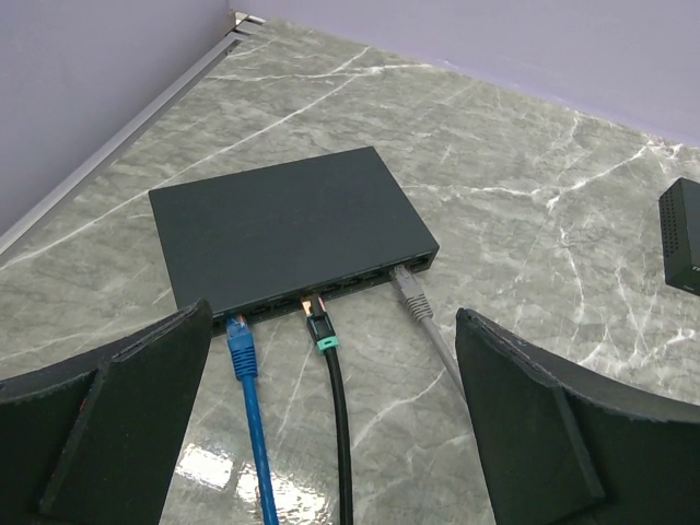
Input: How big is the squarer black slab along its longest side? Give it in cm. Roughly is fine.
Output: 16
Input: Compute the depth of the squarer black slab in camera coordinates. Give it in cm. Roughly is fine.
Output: 26
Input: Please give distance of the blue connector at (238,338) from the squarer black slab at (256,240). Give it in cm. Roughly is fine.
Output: 6
